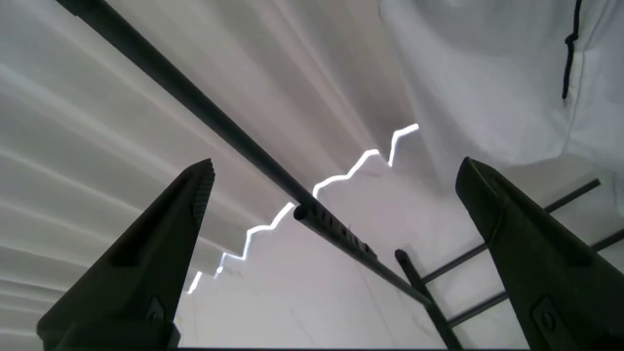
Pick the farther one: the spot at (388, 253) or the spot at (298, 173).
spot at (298, 173)
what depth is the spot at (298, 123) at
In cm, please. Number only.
113.1
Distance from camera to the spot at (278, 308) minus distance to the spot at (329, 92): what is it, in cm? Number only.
16.8
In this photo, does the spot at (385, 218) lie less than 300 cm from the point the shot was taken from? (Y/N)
Y
